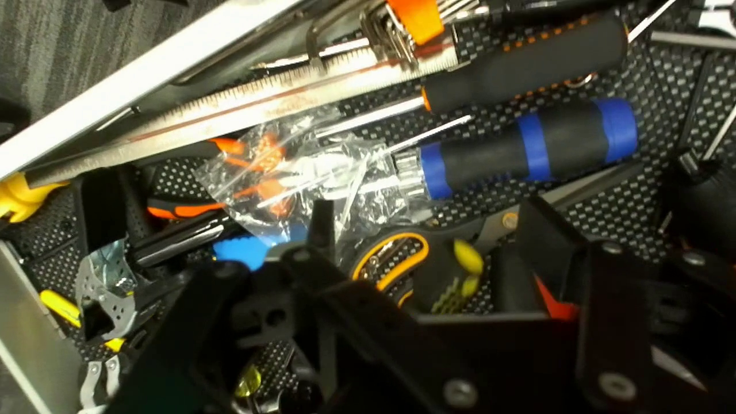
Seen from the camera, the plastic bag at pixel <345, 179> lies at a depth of 30.9 cm.
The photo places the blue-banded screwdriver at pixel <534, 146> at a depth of 25.2 cm.
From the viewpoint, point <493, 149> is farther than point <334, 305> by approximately 17.3 cm.
